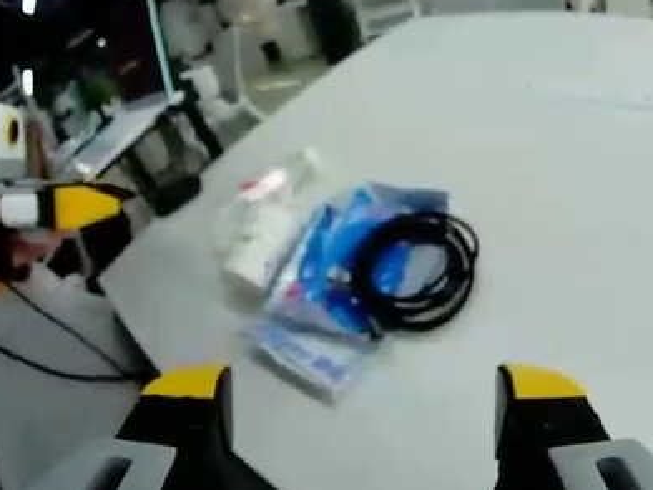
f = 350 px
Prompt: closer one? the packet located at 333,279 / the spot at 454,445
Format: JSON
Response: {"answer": "spot at 454,445"}

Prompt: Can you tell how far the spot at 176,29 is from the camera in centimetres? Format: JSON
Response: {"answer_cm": 389.7}

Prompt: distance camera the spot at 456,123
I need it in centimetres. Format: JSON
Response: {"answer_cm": 43.8}

